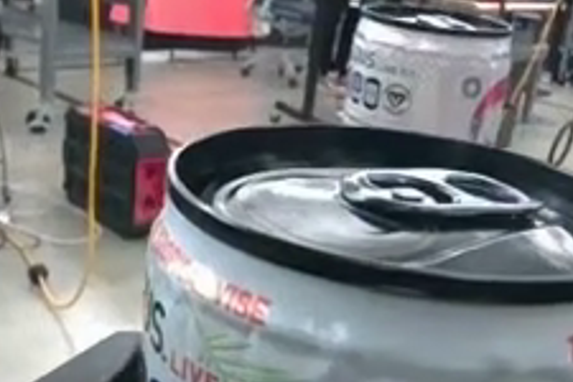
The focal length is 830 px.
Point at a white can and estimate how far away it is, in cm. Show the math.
Position in the image: (431, 62)
Edges: (349, 60), (507, 84)
Size in the image = √((507 - 349)² + (84 - 60)²) = 160 px
True size ≈ 5.6 cm
Distance from the camera = focal length × true size / size in the image = 830 × 5.6 / 160 = 29.1 cm
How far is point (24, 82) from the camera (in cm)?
475.8
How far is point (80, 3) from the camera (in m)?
4.63
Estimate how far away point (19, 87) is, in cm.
464.9
